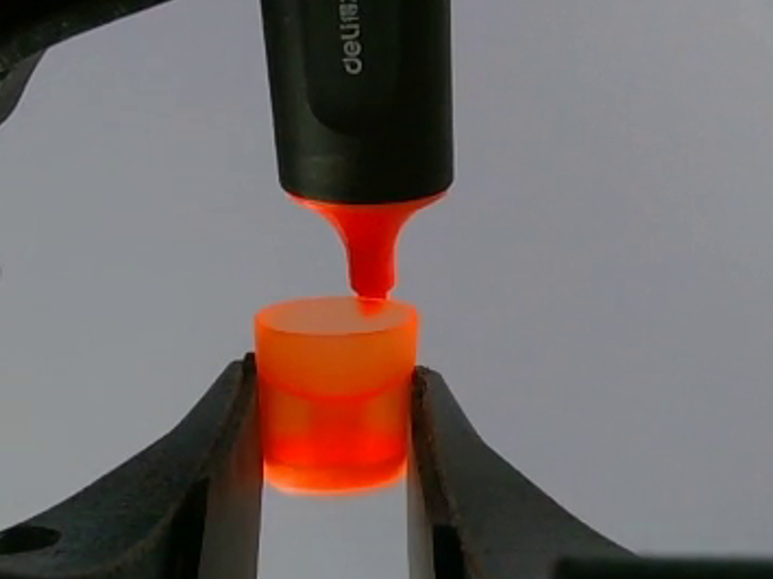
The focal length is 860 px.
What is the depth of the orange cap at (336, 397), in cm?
14.5
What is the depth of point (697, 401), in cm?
60.9
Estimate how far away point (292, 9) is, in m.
0.116
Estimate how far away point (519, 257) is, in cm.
62.3
